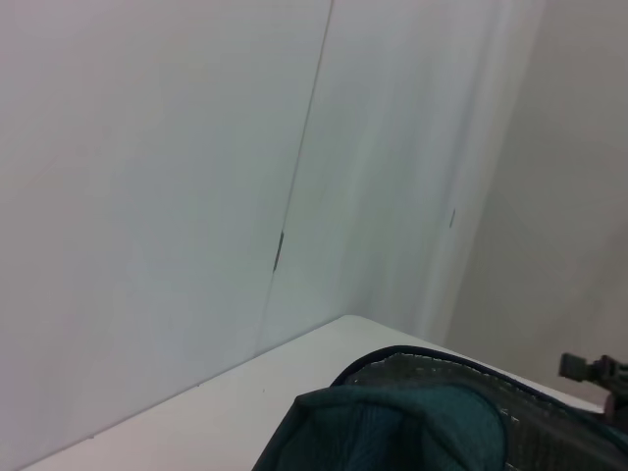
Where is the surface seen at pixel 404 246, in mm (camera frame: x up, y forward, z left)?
(-15, 1036, -169)

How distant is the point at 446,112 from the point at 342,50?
0.434m

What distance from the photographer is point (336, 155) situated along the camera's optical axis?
680mm

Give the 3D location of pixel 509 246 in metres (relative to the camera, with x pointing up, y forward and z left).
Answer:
(-0.023, 1.606, -0.541)

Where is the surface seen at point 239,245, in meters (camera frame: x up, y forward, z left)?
(-0.007, 0.556, 0.063)

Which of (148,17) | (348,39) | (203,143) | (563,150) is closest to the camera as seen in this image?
(148,17)

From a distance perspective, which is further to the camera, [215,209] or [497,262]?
[497,262]

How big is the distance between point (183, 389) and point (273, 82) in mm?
287

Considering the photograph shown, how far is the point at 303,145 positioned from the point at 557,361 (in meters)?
1.263

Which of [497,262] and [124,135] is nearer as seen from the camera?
[124,135]

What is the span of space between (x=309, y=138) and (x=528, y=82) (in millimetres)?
1124

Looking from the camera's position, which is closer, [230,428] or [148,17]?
[148,17]

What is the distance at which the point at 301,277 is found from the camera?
697 millimetres

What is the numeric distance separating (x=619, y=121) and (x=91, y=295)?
1.437 meters

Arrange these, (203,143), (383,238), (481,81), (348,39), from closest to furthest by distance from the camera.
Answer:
(203,143)
(348,39)
(383,238)
(481,81)

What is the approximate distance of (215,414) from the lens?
0.523 meters

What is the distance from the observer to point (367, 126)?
0.730 m

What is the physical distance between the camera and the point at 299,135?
0.593 meters

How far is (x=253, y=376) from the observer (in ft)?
2.008

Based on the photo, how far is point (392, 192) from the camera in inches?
34.86

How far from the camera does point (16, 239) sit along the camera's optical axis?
13.47 inches

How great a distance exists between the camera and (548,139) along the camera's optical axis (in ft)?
5.052

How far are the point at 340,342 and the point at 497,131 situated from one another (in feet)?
2.924
